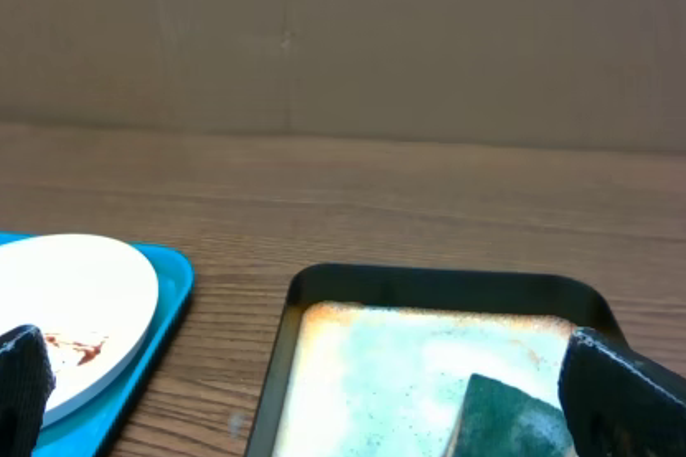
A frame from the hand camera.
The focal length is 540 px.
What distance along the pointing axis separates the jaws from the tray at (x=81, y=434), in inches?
Approximately 5.1 in.
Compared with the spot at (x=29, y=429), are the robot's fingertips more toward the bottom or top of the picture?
Top.
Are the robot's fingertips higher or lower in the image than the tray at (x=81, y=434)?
Higher.
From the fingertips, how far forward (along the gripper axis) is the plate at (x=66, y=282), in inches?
Approximately 10.4 in.
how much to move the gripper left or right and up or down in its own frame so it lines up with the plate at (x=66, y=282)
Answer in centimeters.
Left: 18.4 cm, down: 18.7 cm.
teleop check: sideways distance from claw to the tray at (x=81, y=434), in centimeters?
Left: 12.1 cm.
